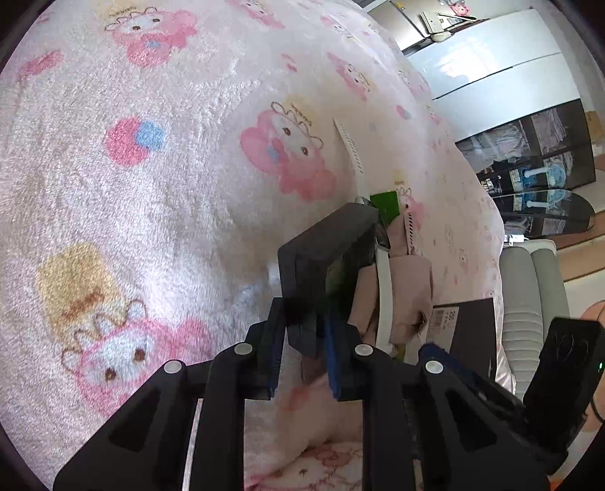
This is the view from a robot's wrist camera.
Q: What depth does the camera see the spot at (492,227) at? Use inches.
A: The camera is 33.4 in from the spot at (492,227).
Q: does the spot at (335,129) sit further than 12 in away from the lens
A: no
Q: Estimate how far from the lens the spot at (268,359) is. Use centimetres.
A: 7.3 cm from the camera.
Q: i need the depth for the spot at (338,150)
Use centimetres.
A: I'd say 18.5 cm.
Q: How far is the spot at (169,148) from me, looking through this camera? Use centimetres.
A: About 8.8 cm.
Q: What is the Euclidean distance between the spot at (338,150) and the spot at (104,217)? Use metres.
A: Somewhere around 0.175 m.
